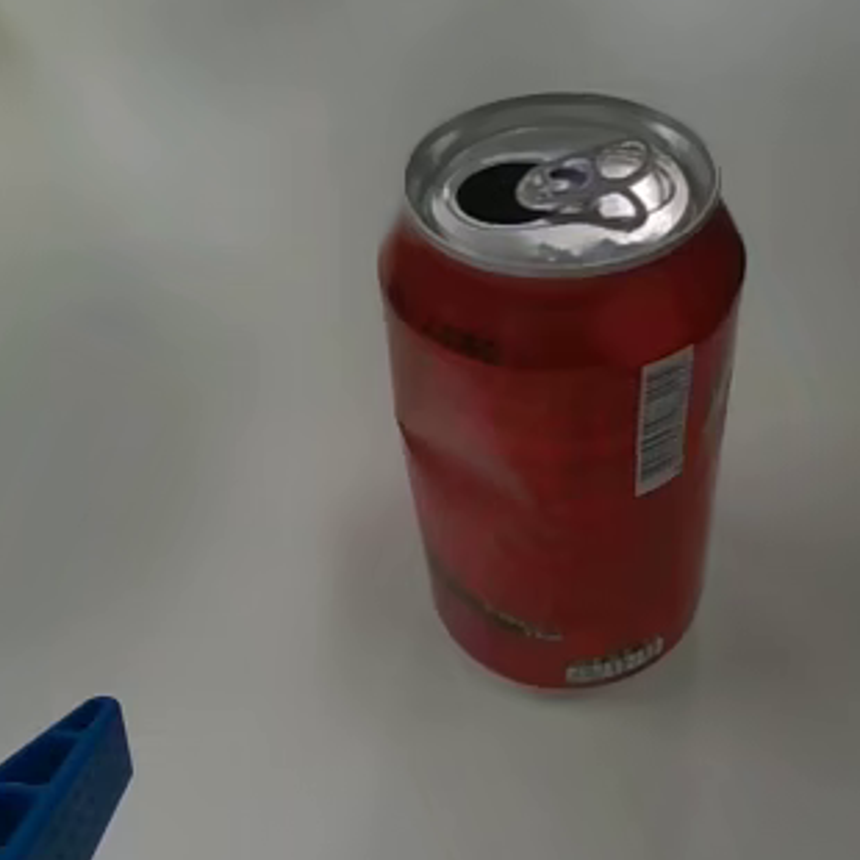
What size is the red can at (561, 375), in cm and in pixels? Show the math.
Actual size ≈ 12.7 cm
Opposite edges: (561, 95), (561, 686)
Size in pixels = 686 - 95 = 591 px
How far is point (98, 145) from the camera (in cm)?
43.4
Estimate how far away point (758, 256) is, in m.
0.368
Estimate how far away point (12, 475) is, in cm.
31.2
